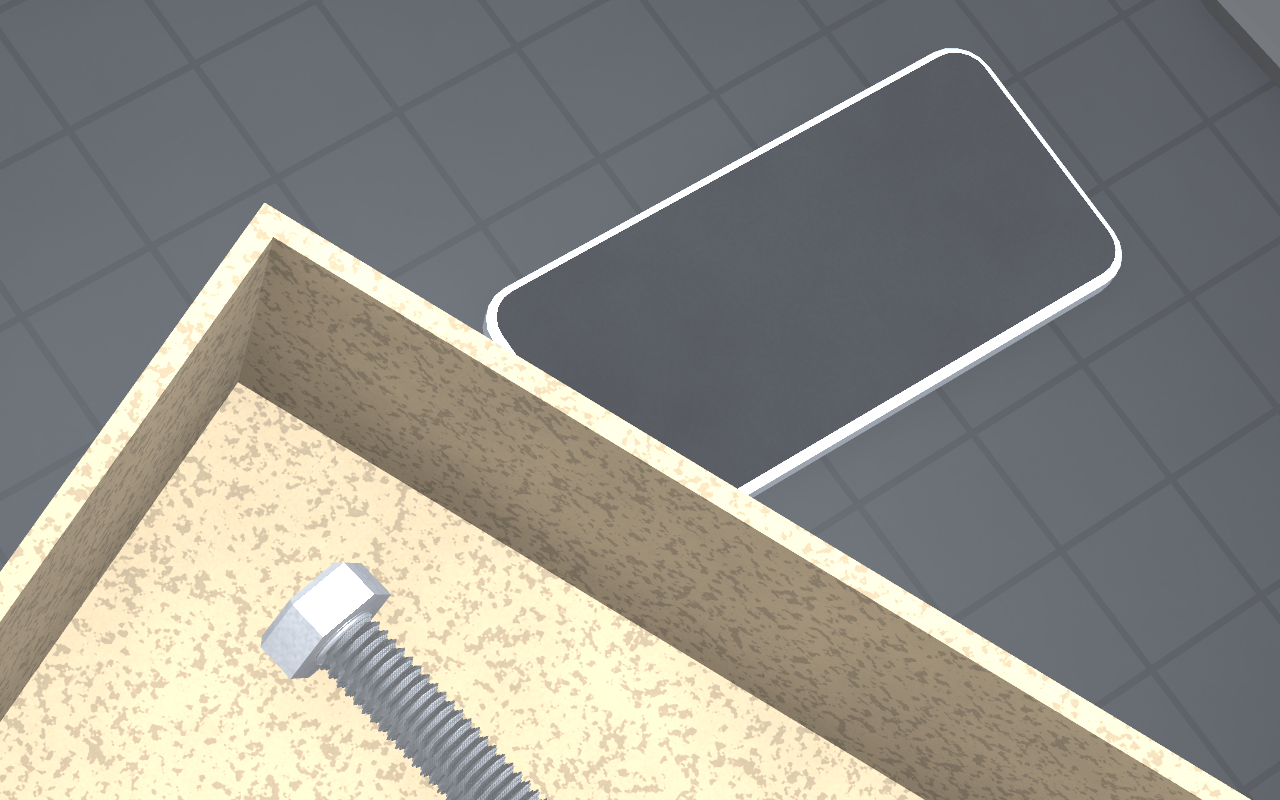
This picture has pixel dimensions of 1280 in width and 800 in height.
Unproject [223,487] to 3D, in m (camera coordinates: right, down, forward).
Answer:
(-0.089, 0.019, 0.823)

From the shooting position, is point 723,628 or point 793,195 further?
point 793,195

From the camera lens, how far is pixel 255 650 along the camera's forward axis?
0.809 metres

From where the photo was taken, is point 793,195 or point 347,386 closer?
point 347,386

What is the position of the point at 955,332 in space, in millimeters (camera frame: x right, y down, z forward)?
(71, -15, 867)

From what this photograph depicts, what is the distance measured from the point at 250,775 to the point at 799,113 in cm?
20.8

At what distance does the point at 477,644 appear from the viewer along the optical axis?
0.820m

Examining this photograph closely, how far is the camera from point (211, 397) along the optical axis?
31.93 inches

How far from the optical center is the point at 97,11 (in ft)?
2.843

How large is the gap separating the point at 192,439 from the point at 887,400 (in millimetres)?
155

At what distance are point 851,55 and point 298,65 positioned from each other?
0.130m

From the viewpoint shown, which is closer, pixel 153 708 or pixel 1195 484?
pixel 153 708

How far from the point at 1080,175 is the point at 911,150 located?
0.044m

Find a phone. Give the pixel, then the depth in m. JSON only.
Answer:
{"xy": [821, 276], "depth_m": 0.866}

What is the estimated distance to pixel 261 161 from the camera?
0.859m

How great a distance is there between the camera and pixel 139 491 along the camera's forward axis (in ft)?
2.599

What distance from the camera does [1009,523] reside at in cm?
85.9

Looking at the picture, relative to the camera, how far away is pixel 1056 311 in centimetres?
87.6
